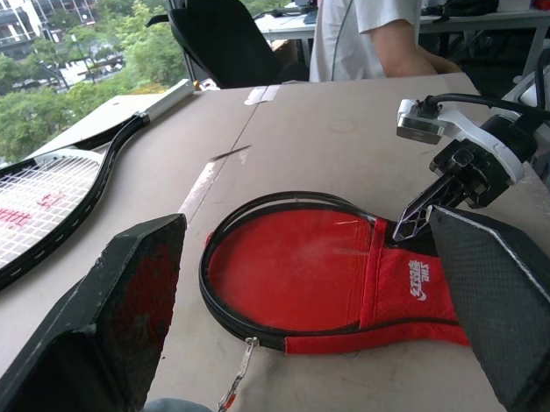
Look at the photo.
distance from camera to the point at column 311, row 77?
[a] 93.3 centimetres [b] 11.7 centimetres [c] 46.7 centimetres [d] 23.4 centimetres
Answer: [a]
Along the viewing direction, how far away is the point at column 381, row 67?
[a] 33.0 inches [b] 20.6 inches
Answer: [a]
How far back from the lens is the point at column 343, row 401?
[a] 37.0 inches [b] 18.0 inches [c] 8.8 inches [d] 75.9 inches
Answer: [c]
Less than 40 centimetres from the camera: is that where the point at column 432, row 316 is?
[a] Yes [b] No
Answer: [a]
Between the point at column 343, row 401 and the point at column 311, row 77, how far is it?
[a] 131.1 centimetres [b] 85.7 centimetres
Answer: [b]
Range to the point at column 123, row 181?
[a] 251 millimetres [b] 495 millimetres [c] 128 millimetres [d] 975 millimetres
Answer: [b]
